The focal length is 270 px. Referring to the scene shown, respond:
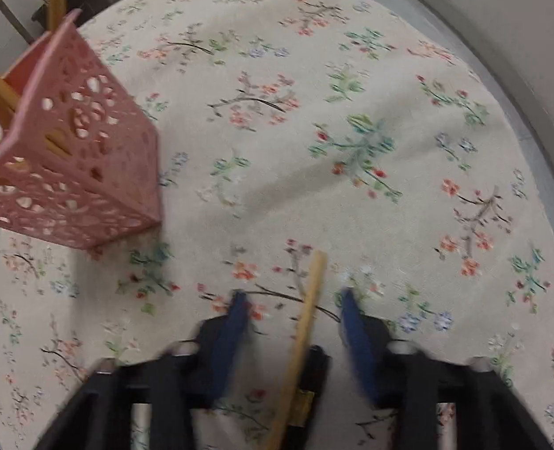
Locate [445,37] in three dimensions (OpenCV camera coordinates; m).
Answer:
(0.445, -0.517, 0.500)

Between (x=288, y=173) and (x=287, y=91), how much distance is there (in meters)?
0.060

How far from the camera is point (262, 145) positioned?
143 millimetres

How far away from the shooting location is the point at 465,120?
13.2cm

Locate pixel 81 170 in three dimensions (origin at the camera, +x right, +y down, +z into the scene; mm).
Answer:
(-72, -20, 80)

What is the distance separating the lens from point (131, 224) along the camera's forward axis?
0.431 feet

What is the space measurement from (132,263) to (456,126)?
20.7cm

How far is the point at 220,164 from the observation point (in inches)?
5.69

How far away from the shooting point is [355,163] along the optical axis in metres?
0.134

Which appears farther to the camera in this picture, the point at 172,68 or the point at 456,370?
the point at 172,68

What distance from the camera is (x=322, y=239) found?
12.8 cm

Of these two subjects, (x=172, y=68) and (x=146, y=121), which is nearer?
(x=146, y=121)

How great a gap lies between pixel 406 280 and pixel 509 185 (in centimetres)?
9.6

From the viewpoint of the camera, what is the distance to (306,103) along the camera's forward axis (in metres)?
0.149

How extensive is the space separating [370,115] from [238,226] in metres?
0.094

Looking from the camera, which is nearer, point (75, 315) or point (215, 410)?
point (215, 410)

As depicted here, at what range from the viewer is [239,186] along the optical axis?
13.8 centimetres

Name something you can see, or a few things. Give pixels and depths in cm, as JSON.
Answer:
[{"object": "floral tablecloth", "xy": [342, 137], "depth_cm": 13.4}]
